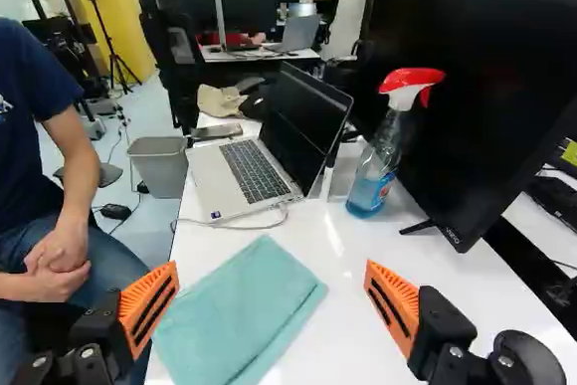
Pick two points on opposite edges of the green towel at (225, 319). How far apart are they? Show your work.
True size ≈ 16.1 cm
Edge pixels: (188, 289), (275, 360)
Size in the image = √((275 - 188)² + (360 - 289)²) = 112 px
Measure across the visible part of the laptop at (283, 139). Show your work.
True size ≈ 36.7 cm
Edge pixels: (203, 213), (338, 90)
Size in the image = √((338 - 203)² + (213 - 90)²) = 183 px
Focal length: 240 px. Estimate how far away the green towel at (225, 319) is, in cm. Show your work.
Distance = focal length · true size / size in the image = 240 · 16.1 / 112 = 34.5 cm
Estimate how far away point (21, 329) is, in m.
0.540
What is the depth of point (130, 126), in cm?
260.7
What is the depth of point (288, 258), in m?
0.409
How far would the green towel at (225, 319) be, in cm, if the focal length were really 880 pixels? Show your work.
Distance = focal length · true size / size in the image = 880 · 16.1 / 112 = 126.5 cm
